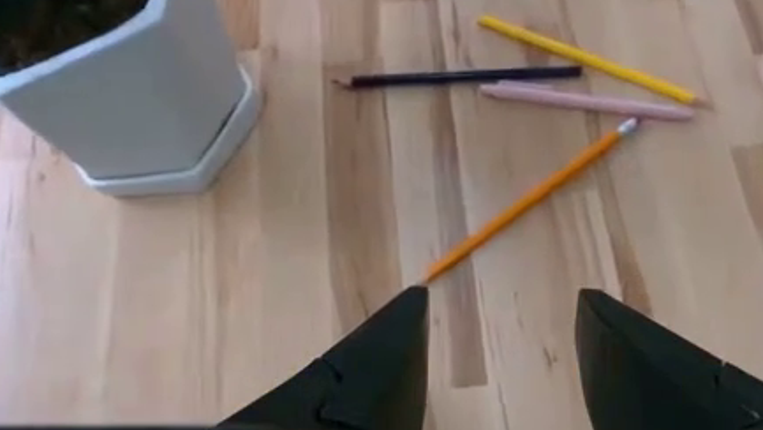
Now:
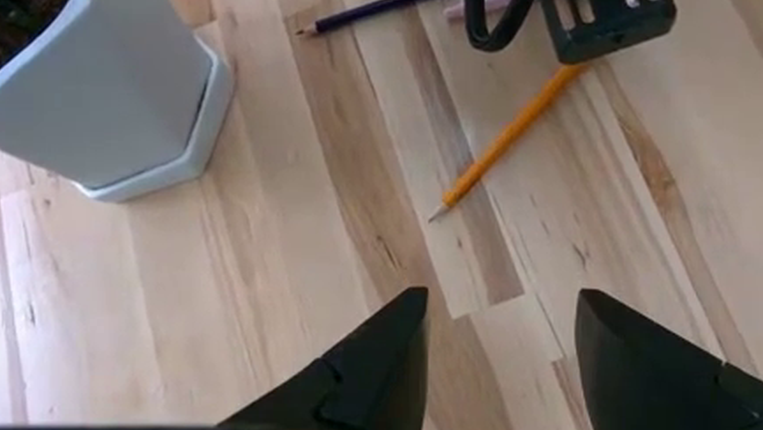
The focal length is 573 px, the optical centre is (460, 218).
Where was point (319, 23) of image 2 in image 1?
[355, 79]
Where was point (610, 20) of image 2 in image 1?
moved
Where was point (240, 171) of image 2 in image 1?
[243, 196]
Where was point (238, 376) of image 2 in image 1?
[186, 397]
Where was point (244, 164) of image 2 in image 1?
[248, 190]
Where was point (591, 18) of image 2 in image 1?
moved
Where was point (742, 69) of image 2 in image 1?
[729, 219]
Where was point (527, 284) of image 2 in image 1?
[492, 375]
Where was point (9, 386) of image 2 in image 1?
out of view
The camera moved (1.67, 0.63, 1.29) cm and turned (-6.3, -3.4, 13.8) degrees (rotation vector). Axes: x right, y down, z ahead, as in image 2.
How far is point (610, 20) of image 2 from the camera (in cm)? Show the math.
Match in image 1: it moved, so can't triangulate
Depth: about 25.4 cm
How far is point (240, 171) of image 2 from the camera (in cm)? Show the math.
Match in image 1: (243, 196)
Lens distortion: small
Without the rotation = (243, 196) rotated by (6.3, 3.4, -13.8) degrees = (273, 182)
Shift in x = 273 - 240 = 33 px
Pixels from centre = 273 - 460 = -187 px
Depth = (focal length * move right - pixels from centre * move ahead) / shift = (573 * 1.67 - (-187) * 1.29) / 33 = (956.91 - (-241.23)) / 33 = 1198.14 / 33 = 36.3 cm
